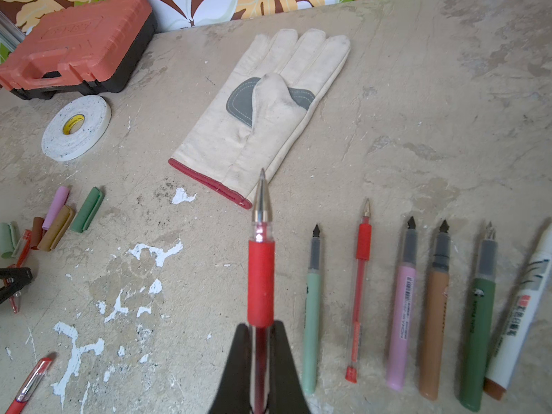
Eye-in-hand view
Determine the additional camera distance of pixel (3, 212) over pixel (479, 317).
About 13.3 cm.

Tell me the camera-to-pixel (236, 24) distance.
About 38.9 cm.

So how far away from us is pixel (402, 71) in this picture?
About 28.6 cm.

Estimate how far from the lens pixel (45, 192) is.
About 30.7 cm.

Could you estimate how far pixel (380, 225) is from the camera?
About 21.8 cm.

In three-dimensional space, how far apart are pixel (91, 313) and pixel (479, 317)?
About 33.4 cm.

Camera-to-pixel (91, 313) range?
About 22.5 cm.

